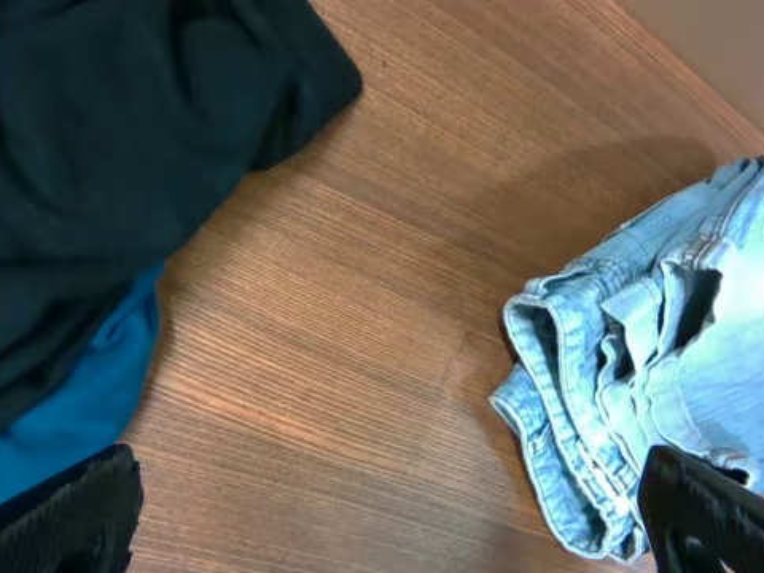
does the gripper's pointing line pass within 5 cm of the black garment at 86,113
(A) No
(B) Yes
(A) No
So is the royal-blue garment at 77,422 left of the fingers, or right of them?
(A) left
(B) right
(A) left
How much does the wrist need to advance for the fingertips to be even with the black garment at 86,113?
(A) 42.3 cm
(B) 22.8 cm
(C) 12.3 cm
(C) 12.3 cm
Along the approach direction, how far must the gripper still advance to reach the royal-blue garment at 77,422?
(A) 9.5 cm
(B) 2.5 cm
(C) 4.9 cm
(D) 18.5 cm
(A) 9.5 cm
